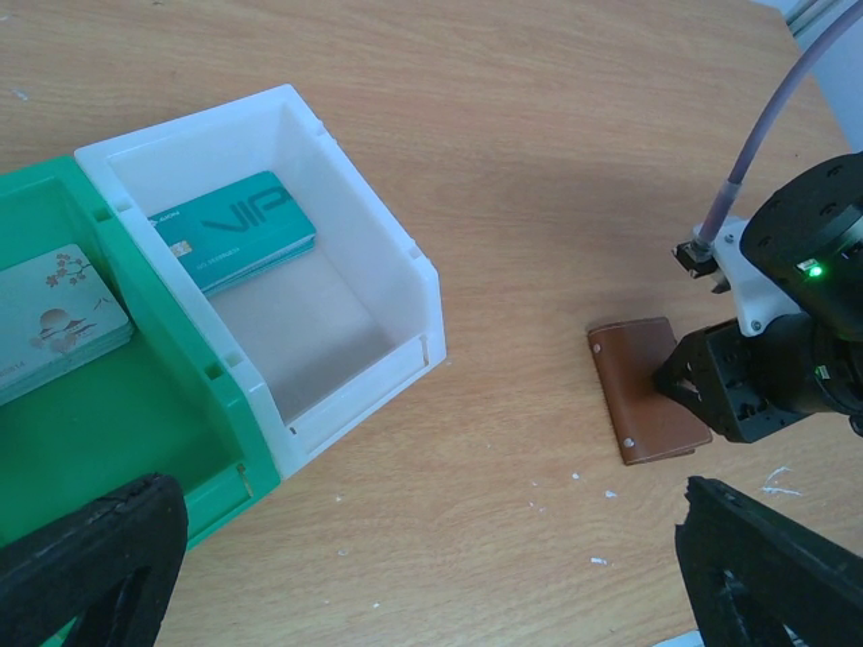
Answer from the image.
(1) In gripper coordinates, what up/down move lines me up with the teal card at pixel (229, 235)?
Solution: 2.1 cm down
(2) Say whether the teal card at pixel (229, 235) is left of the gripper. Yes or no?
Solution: yes
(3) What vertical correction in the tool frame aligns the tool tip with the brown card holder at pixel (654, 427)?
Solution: 16.8 cm down
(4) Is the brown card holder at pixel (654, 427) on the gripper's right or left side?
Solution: right
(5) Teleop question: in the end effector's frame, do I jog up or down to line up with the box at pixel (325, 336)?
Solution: down
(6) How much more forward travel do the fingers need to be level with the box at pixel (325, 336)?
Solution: 22.5 cm
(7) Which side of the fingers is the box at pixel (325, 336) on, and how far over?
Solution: 6.9 cm to the left
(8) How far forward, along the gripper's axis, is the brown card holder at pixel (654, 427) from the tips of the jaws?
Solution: 24.4 cm
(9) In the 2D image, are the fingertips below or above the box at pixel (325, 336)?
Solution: below
